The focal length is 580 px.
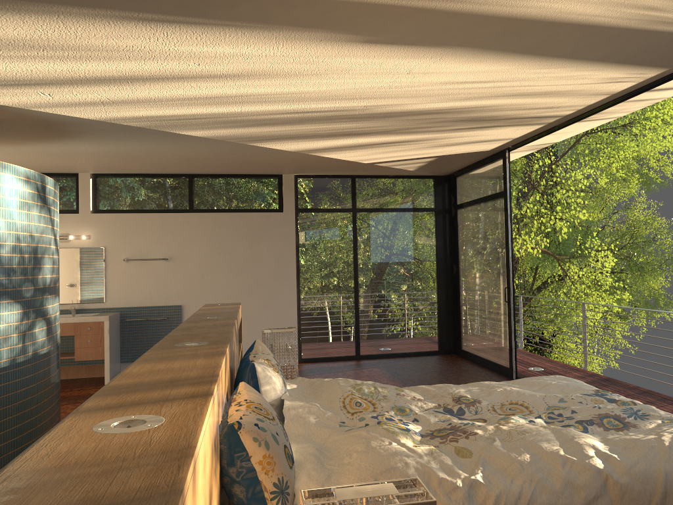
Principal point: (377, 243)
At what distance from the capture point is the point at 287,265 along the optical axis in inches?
296

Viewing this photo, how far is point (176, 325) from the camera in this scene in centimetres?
719

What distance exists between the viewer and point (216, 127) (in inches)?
121

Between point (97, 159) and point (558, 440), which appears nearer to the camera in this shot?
point (558, 440)

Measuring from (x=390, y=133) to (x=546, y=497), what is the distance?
2.82m

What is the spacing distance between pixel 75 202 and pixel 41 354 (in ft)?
17.0

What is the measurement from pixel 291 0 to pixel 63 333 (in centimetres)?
598

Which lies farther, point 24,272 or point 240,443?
point 24,272

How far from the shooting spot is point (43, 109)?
228 centimetres

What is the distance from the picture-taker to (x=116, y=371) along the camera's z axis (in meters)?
6.86

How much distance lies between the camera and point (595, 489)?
6.28 feet

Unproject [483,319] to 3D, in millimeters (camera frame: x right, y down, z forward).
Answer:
(1282, 910, 7014)

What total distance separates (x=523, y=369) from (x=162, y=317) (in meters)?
4.40

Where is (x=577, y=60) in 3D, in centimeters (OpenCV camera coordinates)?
(104, -95, 301)

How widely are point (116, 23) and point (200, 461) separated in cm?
124

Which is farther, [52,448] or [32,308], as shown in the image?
[32,308]

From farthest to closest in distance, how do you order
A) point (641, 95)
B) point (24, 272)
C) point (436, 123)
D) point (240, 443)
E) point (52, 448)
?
point (641, 95) → point (436, 123) → point (24, 272) → point (240, 443) → point (52, 448)

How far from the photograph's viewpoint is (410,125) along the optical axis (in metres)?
3.97

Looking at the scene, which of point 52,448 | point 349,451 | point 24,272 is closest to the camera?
point 52,448

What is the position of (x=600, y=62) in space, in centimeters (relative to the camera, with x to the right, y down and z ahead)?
(121, -98, 314)

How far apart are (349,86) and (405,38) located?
580 millimetres

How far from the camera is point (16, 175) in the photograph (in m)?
2.36

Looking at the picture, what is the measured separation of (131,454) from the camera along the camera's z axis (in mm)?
1021
